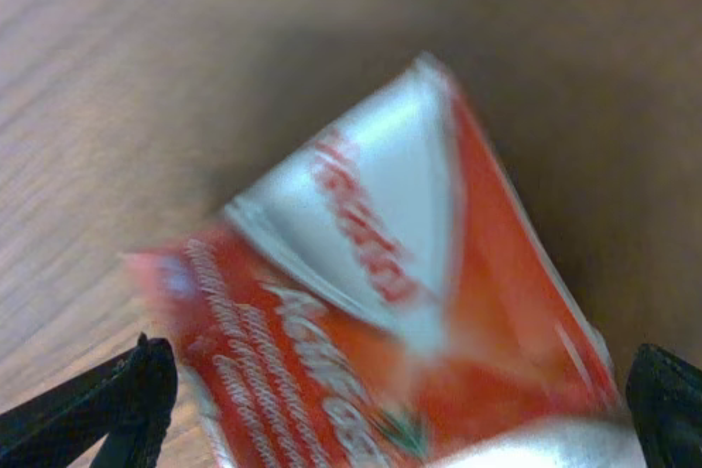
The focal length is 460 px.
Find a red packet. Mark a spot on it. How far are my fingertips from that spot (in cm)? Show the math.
Where the fingertips would meet: pixel (400, 380), depth ≈ 9.5 cm
Red packet: pixel (382, 334), depth ≈ 8.6 cm
Forward = object depth - fingertip depth = 8.6 - 9.5 = -0.9 cm
Right of the fingertips ≈ -0.3 cm
Down from the fingertips ≈ -1.2 cm
Total distance = sqrt(forward^2 + right^2 + down^2) = sqrt((-0.9)^2 + (-0.3)^2 + (-1.2)^2) = 1.5 cm
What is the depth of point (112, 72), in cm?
14.7
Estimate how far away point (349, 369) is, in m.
0.087
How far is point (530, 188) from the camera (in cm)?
11.3
